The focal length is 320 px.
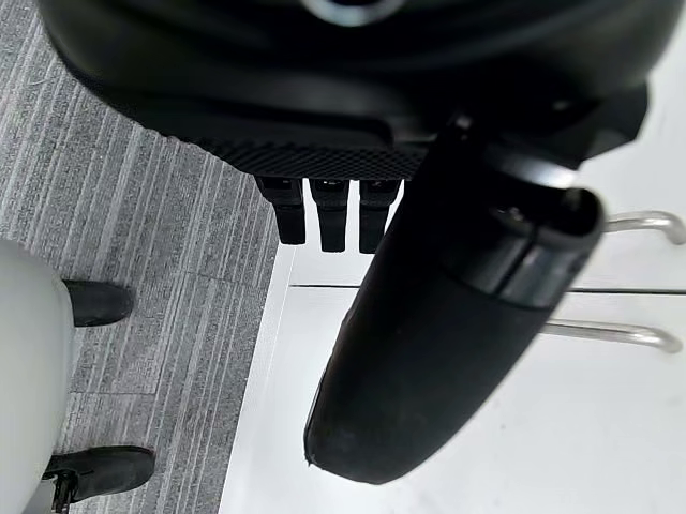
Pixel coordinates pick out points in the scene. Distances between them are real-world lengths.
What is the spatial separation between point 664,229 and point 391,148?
0.203 meters

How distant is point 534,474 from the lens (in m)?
0.204

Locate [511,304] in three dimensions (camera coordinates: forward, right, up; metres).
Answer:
(0.044, 0.021, -0.004)

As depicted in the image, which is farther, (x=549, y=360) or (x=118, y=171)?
(x=118, y=171)

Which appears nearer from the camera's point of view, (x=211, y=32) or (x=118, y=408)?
(x=211, y=32)

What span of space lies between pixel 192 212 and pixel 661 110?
650mm

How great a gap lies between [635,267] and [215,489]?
29.53 inches

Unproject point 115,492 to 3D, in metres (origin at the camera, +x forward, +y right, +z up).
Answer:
(0.524, -0.404, -0.364)

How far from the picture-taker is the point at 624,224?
0.192m

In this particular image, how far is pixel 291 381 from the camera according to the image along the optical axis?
509mm

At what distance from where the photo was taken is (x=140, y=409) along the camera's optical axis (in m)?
0.556

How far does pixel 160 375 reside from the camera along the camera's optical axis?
1.883 feet

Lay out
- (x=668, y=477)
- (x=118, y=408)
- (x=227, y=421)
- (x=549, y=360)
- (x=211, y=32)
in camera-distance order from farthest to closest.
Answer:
(x=227, y=421) → (x=118, y=408) → (x=549, y=360) → (x=668, y=477) → (x=211, y=32)

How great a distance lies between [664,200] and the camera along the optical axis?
0.179 metres

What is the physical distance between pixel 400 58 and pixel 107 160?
2.177 ft

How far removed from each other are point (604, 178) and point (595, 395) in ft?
0.443

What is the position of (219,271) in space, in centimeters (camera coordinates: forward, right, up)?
(63.4, -27.6, 0.3)

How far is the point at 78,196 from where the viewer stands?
0.511m

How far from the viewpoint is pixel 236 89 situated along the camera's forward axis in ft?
0.150

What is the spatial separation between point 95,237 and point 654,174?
0.691 m

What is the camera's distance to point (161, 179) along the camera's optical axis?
58.0 cm

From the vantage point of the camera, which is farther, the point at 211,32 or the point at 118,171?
the point at 118,171

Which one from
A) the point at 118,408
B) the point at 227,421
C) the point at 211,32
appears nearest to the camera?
the point at 211,32
